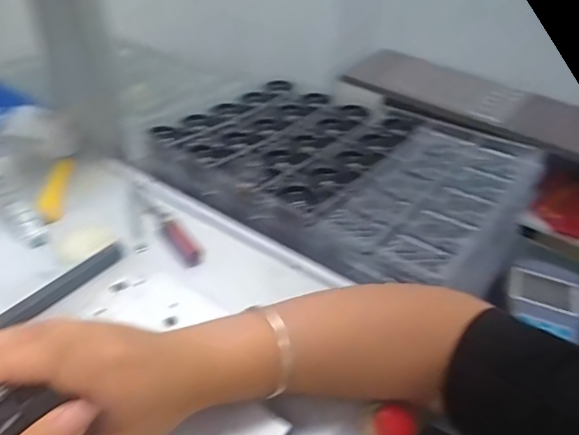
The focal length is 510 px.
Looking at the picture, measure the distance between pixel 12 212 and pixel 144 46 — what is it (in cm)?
61.0

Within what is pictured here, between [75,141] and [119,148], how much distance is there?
0.053 metres

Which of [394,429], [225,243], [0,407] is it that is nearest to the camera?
[0,407]

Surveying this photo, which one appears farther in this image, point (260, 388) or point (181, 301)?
point (181, 301)

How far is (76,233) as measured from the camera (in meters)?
0.510

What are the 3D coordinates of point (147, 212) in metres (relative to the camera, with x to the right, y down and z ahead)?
(-0.154, -0.006, 0.551)

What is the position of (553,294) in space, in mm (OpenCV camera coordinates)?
(333, 97, 648)

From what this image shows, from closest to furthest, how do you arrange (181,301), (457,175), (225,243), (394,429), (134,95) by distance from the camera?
(394,429), (181,301), (225,243), (457,175), (134,95)

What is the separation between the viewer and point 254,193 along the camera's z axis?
0.549m

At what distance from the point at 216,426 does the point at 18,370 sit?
0.151 meters

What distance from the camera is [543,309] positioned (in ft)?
2.064

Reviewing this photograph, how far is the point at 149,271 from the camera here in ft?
1.407

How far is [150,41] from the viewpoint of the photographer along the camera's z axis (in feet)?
3.309

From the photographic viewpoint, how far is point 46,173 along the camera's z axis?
1.902 ft

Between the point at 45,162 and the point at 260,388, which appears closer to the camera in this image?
the point at 260,388

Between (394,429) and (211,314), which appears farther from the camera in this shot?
(211,314)

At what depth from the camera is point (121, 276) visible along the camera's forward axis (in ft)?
1.383

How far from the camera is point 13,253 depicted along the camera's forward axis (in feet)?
1.553

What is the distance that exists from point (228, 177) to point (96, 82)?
0.196 m

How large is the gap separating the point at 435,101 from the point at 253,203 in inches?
43.51

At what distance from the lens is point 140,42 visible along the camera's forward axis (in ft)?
3.352

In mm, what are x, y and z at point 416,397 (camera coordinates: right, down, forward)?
(97, 138, 391)

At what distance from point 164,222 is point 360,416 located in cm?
27.9
